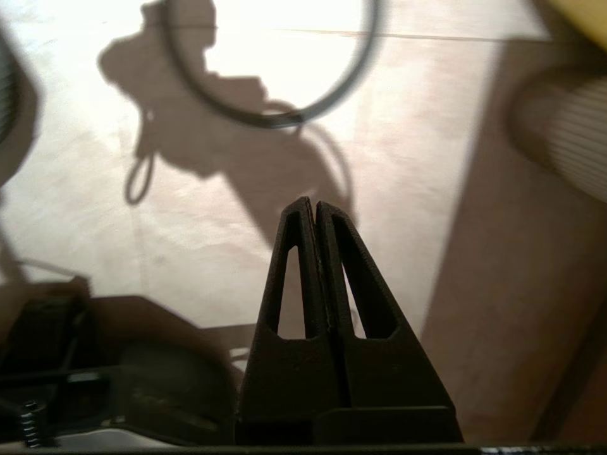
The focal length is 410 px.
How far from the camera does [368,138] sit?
0.563m

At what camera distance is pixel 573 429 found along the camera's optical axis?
0.942m

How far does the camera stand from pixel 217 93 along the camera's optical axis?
48.9 cm

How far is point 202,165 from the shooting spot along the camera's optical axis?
52.8 cm

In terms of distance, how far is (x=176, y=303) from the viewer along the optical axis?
2.036 feet

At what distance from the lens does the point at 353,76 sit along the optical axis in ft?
1.695

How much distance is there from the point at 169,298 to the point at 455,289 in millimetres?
495

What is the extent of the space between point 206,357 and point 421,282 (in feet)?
1.284

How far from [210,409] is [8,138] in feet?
1.332

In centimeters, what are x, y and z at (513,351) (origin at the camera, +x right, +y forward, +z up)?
(43.6, 85.9, -25.8)

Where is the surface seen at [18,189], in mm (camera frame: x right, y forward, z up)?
(-359, 486, 47)

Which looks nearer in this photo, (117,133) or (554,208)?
(117,133)

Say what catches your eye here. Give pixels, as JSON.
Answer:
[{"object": "ring", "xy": [268, 119]}]

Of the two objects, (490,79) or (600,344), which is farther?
(600,344)

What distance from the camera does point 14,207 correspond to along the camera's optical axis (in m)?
0.495

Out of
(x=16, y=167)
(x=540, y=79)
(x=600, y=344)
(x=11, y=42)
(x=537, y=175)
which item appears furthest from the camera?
(x=600, y=344)

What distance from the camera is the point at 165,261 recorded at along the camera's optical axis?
22.89 inches

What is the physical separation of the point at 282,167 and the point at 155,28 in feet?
0.745
